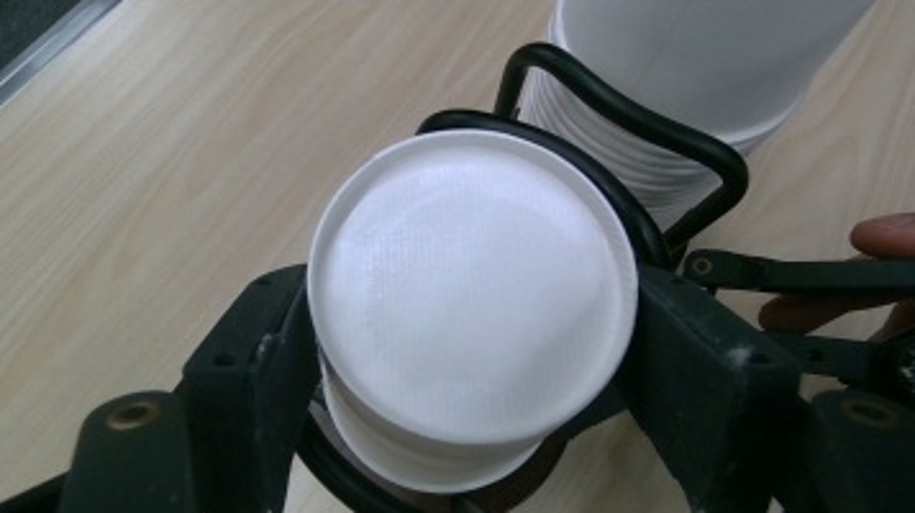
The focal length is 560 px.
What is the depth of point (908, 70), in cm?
29.2
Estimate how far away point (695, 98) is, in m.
0.138
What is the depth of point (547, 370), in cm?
8.3
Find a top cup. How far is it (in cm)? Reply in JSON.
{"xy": [472, 301], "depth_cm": 8.5}
